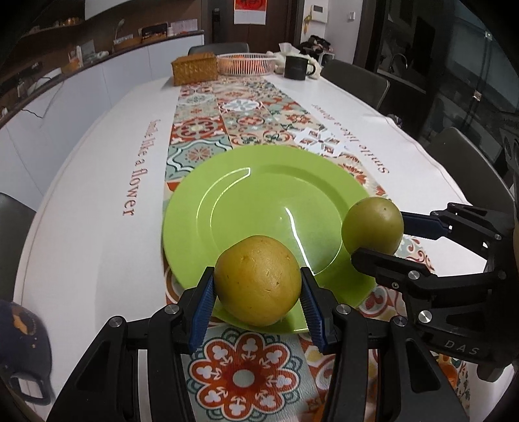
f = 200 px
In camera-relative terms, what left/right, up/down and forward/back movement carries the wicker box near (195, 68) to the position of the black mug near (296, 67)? Right by 354 mm, then up by 47 mm, then forward by 58 mm
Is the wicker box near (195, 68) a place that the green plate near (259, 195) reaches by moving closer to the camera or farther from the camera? Farther
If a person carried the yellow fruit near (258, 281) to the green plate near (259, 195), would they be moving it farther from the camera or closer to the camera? Farther
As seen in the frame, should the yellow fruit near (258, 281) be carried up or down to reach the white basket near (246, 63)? Up
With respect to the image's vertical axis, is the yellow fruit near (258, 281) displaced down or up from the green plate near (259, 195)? Down
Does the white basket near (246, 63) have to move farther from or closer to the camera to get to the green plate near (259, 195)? Closer
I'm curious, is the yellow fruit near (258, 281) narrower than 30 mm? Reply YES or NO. NO
